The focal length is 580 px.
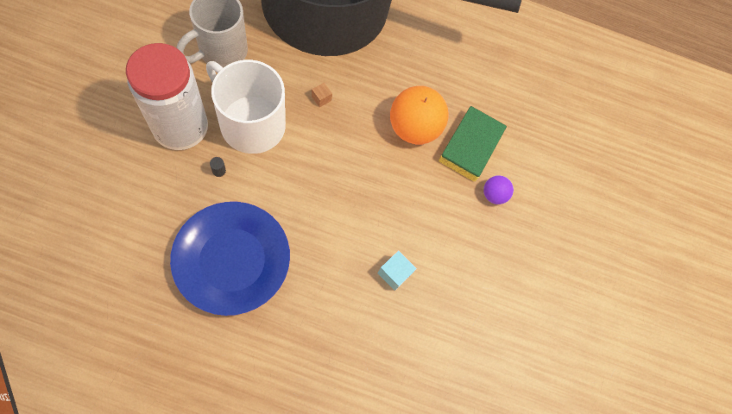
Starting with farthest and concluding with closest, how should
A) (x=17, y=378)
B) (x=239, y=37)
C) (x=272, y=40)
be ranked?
(x=272, y=40), (x=239, y=37), (x=17, y=378)

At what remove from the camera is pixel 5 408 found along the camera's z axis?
52.5 cm

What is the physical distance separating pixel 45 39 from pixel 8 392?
50.0 centimetres

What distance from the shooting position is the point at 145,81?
64.3 cm

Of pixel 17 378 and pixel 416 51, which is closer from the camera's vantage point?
pixel 17 378

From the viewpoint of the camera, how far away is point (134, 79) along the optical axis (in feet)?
2.11

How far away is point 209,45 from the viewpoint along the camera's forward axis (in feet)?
2.53

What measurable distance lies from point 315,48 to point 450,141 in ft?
0.78

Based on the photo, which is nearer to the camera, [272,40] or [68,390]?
[68,390]

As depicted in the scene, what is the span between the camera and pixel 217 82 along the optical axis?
72.2 centimetres

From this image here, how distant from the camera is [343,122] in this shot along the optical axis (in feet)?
2.69

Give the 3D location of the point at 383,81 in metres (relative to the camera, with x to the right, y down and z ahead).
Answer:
(0.026, -0.185, 0.849)

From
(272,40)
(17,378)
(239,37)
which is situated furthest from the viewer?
(272,40)

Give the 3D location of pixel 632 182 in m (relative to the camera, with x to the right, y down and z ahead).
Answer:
(0.388, -0.036, 0.842)

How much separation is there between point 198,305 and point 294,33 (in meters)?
0.40

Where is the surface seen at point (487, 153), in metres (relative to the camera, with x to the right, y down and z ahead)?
(0.169, -0.075, 0.802)

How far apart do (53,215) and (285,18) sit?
39.7 cm

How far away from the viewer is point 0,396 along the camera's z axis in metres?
0.52

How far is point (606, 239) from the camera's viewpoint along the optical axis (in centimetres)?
80.7

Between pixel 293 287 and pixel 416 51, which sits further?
pixel 416 51

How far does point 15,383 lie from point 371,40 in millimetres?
643

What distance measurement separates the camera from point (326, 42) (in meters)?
0.82

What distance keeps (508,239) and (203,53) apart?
494mm
